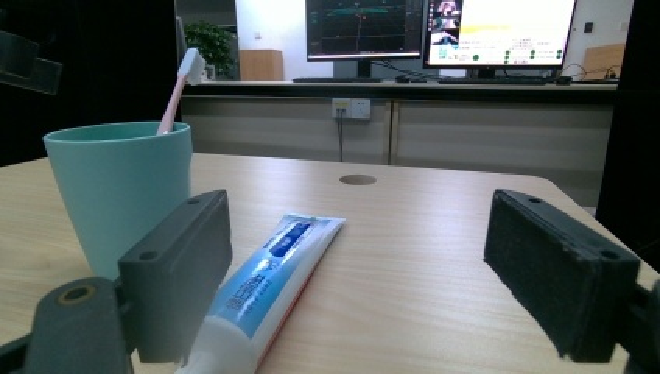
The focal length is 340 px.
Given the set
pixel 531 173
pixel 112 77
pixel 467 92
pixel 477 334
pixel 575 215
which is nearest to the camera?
pixel 477 334

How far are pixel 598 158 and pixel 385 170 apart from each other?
1263mm

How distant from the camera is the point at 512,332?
0.610 ft

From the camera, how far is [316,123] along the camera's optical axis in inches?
59.72

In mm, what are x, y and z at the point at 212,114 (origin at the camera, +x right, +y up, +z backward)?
(-560, 345, -1618)

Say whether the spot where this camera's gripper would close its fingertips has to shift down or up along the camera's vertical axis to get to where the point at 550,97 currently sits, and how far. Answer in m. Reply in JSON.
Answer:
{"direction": "up", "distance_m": 0.264}

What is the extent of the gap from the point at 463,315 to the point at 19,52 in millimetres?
311

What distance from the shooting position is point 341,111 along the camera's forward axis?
146.4cm

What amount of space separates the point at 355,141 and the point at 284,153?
1.131 ft

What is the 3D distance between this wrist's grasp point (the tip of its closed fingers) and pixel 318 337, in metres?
0.106

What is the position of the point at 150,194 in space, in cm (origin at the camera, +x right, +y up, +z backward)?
(-11.3, -0.5, -21.2)

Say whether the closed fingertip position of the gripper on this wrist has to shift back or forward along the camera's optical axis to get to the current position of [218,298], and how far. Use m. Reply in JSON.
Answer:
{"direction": "forward", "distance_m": 0.048}

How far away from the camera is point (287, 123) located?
1548mm

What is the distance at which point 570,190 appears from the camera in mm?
1368

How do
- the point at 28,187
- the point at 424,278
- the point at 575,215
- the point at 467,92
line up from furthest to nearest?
the point at 467,92 > the point at 28,187 > the point at 575,215 > the point at 424,278

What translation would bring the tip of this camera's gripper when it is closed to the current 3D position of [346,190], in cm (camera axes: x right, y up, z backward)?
(1.2, 0.1, -30.0)

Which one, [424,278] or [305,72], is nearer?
[424,278]

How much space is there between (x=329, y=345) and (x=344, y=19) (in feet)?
5.850

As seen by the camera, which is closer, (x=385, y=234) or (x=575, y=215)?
(x=385, y=234)

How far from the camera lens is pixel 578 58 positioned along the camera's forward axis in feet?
8.249

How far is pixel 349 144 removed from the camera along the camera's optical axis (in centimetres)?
152.2

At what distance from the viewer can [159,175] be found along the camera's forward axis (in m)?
0.213

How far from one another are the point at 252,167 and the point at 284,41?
256.9cm

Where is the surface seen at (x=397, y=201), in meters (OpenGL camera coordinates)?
(0.076, -0.017, -0.379)

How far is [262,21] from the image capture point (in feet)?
9.116

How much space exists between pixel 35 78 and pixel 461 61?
5.400ft

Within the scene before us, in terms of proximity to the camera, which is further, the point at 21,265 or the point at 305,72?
the point at 305,72
